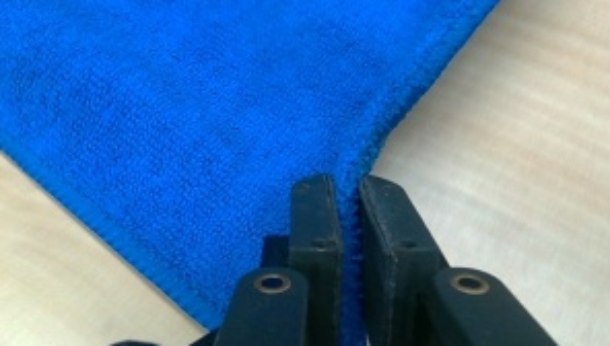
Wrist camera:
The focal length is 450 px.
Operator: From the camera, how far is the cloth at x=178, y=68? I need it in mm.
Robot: I'd estimate 130 mm.
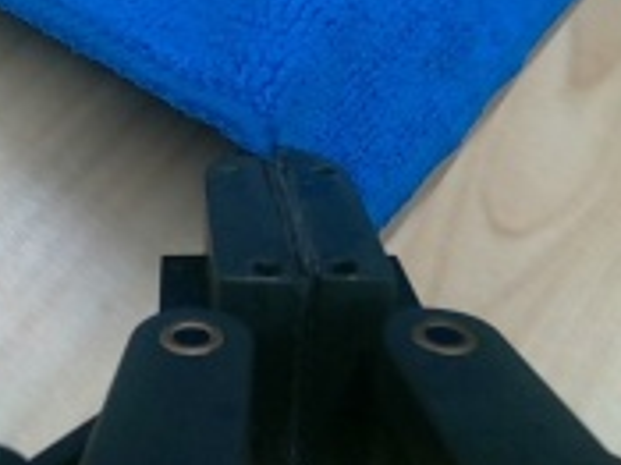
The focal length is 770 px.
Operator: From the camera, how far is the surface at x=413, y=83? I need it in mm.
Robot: I'd estimate 149 mm.
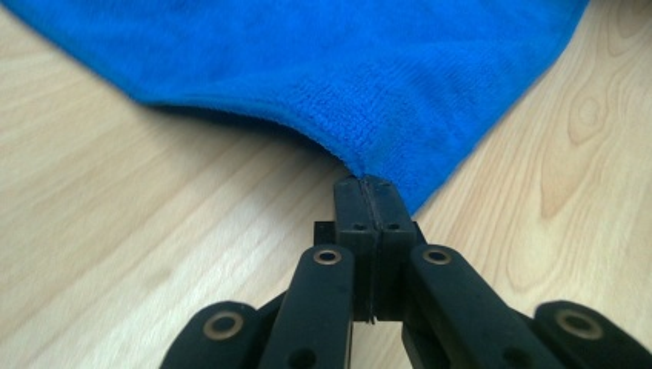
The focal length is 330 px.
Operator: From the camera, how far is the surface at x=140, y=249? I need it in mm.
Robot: I'd estimate 122 mm.
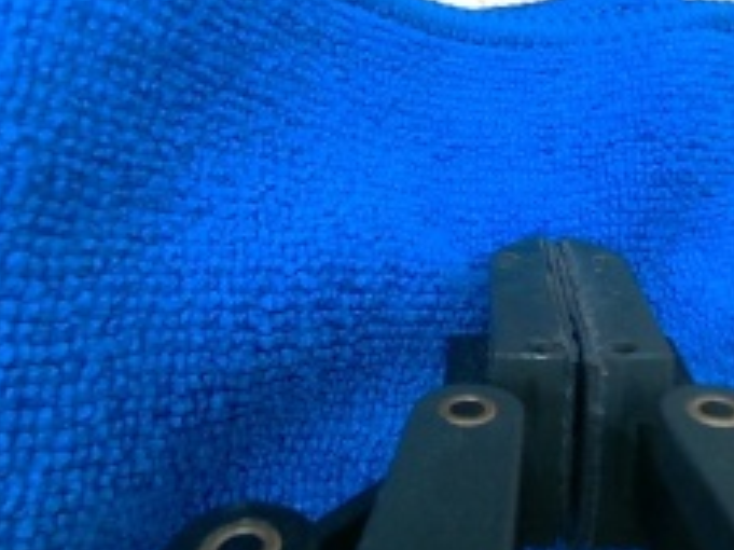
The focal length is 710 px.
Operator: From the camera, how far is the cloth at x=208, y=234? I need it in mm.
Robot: I'd estimate 88 mm.
